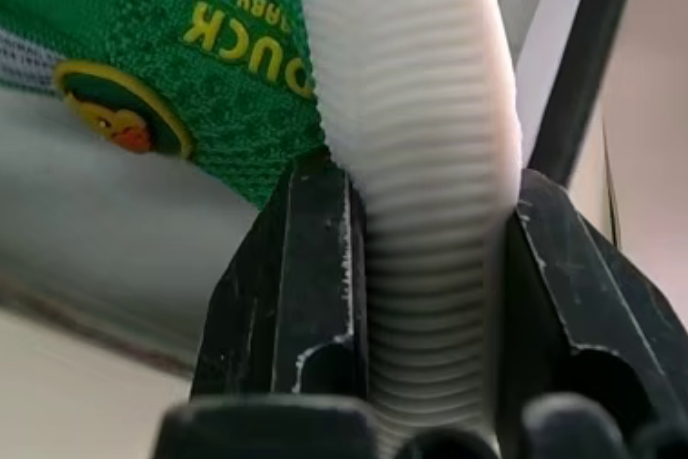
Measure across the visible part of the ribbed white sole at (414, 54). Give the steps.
True size ~ 2.3 cm
Endpoints: (315, 79), (504, 33)
Size in the image = sqrt((504 - 315)**2 + (79 - 33)**2) = 195 px
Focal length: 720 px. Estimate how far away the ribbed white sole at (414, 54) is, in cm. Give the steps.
Depth = focal length * true size / size in the image = 720 * 2.3 / 195 = 8.5 cm
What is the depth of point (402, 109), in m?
0.078
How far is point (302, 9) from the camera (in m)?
0.088
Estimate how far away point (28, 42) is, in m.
0.113
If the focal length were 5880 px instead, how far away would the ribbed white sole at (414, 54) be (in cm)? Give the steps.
Depth = focal length * true size / size in the image = 5880 * 2.3 / 195 = 69.4 cm
